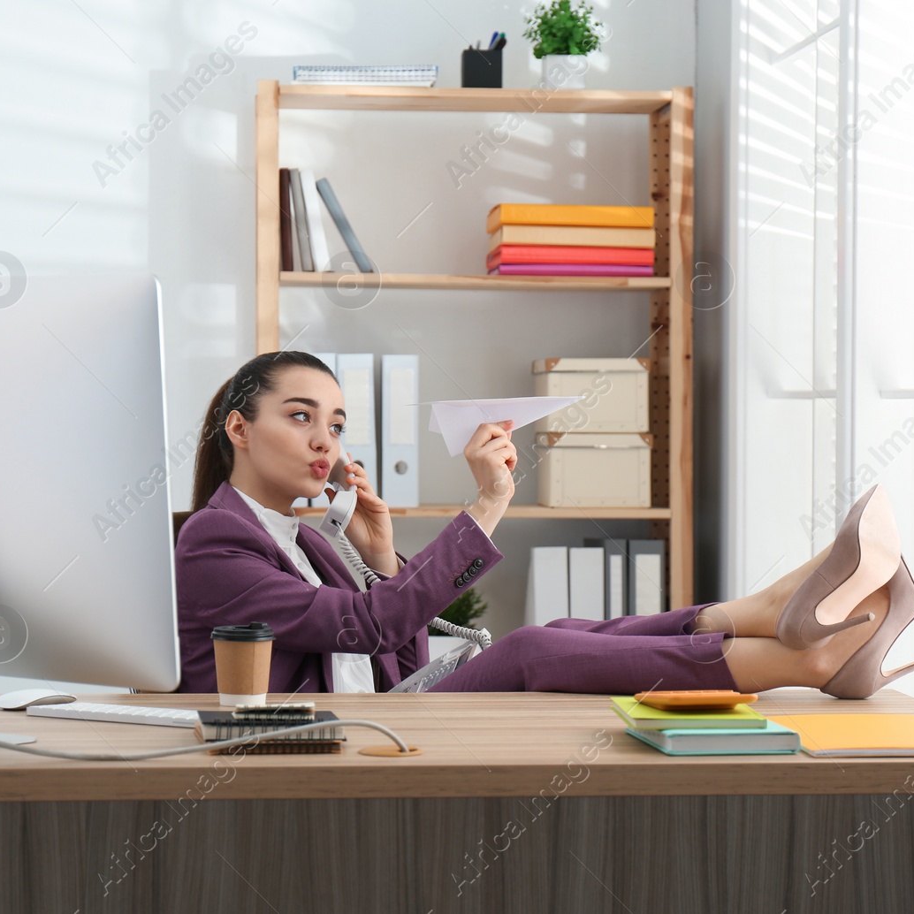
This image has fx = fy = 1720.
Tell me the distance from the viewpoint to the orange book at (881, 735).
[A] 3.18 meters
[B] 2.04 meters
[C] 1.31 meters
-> B
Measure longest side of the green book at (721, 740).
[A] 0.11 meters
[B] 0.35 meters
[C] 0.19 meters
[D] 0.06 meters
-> C
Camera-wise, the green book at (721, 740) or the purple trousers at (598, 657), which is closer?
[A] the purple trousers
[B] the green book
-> B
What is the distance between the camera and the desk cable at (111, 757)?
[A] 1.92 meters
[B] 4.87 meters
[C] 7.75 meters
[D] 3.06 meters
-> A
